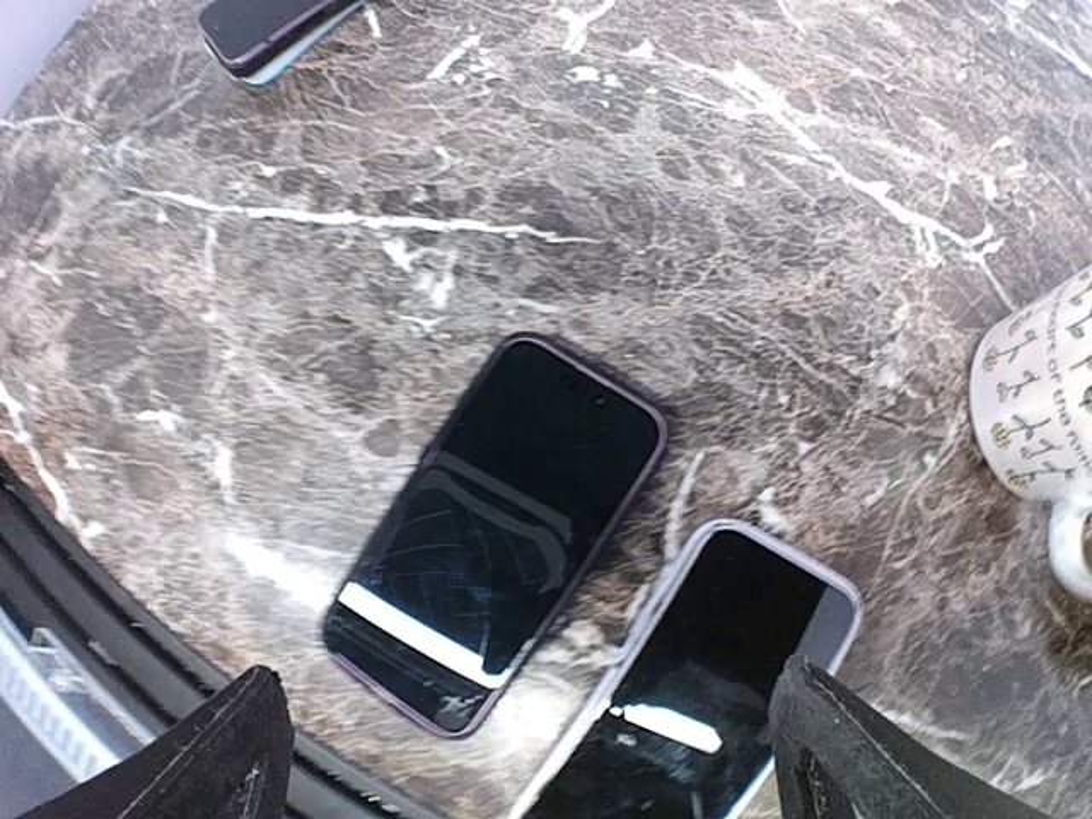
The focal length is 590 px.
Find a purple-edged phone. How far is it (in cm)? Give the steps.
Pixel: (543, 453)
Endpoints: (410, 479), (573, 589)
Size in pixels = sqrt((573 - 410)^2 + (589 - 479)^2) = 197 px
Real size: about 7.2 cm
Depth = focal length * real size / size in pixels = 590 * 7.2 / 197 = 21.6 cm
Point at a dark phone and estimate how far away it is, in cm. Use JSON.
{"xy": [676, 749], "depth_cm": 18.3}
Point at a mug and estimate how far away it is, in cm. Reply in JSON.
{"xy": [1033, 362], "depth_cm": 15.9}
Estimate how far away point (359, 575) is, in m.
0.21
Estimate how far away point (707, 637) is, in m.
0.19
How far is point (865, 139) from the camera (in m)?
0.24
